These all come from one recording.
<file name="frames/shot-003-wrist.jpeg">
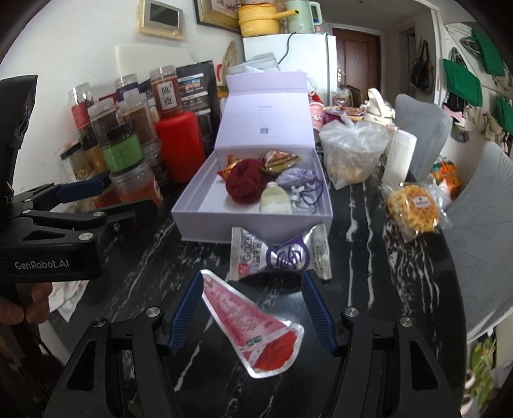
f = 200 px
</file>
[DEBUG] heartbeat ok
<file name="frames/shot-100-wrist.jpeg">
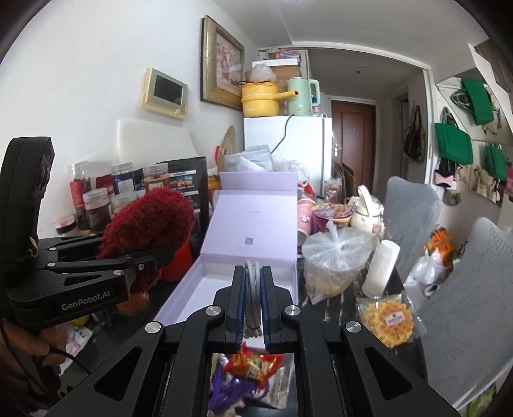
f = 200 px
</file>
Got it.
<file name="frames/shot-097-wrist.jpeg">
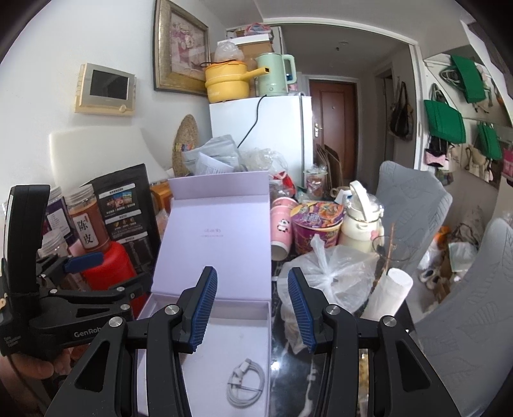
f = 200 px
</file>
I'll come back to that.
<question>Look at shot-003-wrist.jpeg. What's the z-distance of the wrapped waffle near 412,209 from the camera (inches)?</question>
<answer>9.2 inches</answer>
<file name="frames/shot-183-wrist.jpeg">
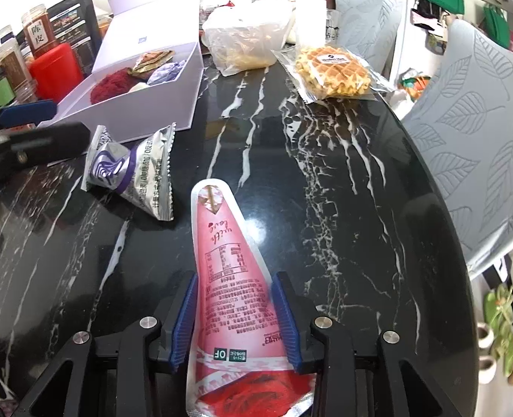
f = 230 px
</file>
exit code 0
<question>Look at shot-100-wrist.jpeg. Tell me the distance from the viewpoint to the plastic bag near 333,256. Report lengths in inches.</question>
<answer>14.1 inches</answer>
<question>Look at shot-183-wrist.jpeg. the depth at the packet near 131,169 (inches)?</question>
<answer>5.6 inches</answer>
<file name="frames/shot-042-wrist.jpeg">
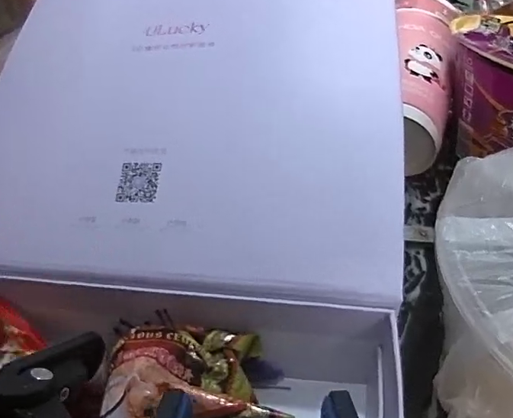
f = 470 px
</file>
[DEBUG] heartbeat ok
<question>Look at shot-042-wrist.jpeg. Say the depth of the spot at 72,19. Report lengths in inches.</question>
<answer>9.9 inches</answer>
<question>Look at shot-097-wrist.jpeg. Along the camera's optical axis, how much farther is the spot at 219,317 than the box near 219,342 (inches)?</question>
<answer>1.7 inches</answer>
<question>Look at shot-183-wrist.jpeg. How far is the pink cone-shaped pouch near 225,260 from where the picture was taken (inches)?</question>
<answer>4.9 inches</answer>
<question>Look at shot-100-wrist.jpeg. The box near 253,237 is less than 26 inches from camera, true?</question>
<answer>yes</answer>
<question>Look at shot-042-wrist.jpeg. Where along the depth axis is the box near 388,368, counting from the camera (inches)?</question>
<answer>6.3 inches</answer>
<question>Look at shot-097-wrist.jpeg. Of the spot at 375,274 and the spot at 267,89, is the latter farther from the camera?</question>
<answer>yes</answer>
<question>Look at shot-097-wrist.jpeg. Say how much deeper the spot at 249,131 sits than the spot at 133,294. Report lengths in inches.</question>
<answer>29.6 inches</answer>
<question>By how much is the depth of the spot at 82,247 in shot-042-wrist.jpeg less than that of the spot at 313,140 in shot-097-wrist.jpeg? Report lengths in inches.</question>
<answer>26.9 inches</answer>
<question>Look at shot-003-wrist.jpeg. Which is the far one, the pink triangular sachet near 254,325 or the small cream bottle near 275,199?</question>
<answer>the small cream bottle</answer>
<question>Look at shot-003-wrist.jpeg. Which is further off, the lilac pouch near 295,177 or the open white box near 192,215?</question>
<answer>the lilac pouch</answer>
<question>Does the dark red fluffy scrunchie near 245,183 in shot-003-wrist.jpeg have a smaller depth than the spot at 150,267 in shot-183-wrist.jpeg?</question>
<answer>no</answer>
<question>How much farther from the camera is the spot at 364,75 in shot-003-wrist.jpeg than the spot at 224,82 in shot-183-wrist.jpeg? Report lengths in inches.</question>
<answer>83.9 inches</answer>
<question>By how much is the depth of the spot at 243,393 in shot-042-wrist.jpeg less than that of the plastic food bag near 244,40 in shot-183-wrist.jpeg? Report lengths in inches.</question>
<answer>4.5 inches</answer>
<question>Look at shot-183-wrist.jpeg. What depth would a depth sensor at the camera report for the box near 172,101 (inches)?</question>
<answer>8.1 inches</answer>
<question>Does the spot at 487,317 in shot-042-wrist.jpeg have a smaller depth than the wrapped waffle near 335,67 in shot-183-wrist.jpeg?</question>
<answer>yes</answer>
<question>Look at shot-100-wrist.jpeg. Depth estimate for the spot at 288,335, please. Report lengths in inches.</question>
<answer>2.6 inches</answer>
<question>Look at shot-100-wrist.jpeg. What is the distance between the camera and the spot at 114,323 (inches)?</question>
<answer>11.5 inches</answer>
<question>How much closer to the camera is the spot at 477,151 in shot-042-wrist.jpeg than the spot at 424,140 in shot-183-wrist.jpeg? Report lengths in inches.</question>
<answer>3.3 inches</answer>
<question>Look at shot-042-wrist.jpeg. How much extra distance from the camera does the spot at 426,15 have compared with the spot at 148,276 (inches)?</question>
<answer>6.7 inches</answer>
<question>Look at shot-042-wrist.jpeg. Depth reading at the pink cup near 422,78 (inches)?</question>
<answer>12.2 inches</answer>
